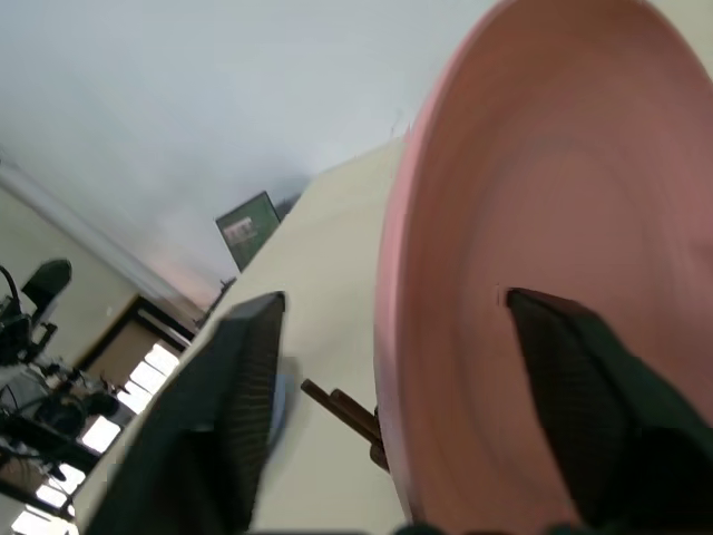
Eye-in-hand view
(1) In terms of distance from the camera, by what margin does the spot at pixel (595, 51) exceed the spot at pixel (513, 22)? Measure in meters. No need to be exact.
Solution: 0.03
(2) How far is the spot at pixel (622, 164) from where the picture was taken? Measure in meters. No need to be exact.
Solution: 0.17
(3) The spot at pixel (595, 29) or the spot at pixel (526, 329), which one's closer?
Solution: spot at pixel (526, 329)
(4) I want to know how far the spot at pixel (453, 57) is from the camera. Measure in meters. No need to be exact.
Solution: 0.10
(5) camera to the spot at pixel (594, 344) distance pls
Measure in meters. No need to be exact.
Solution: 0.07
